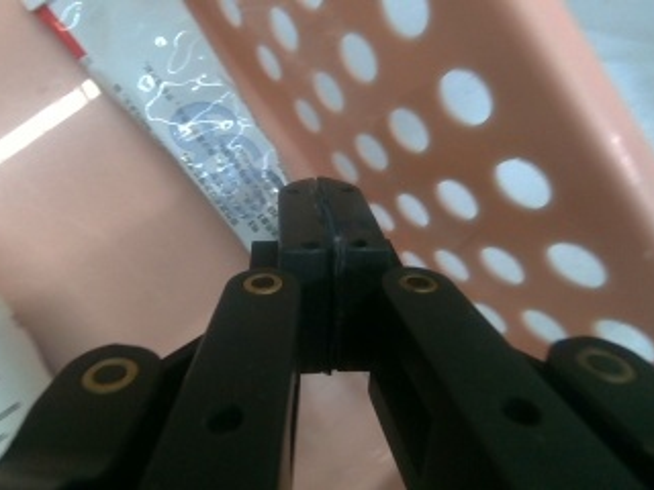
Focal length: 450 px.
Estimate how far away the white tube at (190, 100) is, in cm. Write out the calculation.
True span ~ 2.3 cm
Edges: (148, 127), (228, 77)
Span in pixels = sqrt((228 - 148)**2 + (127 - 77)**2) = 94 px
Depth = focal length * true span / span in pixels = 450 * 2.3 / 94 = 11.0 cm
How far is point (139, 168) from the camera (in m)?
0.116
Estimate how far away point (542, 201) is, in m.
0.064
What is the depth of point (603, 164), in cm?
5.3
